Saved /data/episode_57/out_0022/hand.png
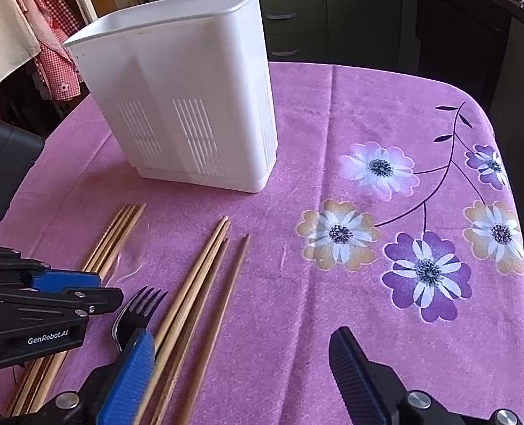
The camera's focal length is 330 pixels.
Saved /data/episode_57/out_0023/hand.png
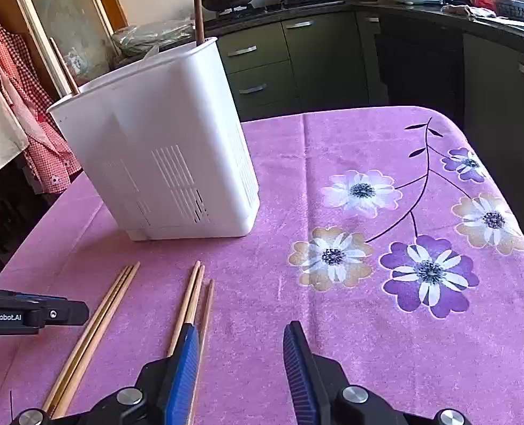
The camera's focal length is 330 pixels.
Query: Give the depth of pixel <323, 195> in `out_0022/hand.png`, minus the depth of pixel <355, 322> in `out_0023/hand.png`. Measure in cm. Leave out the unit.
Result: 7.9
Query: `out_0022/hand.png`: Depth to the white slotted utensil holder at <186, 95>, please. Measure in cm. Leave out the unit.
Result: 21.0
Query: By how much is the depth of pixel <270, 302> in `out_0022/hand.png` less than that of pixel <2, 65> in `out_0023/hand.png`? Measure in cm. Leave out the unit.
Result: 64.1
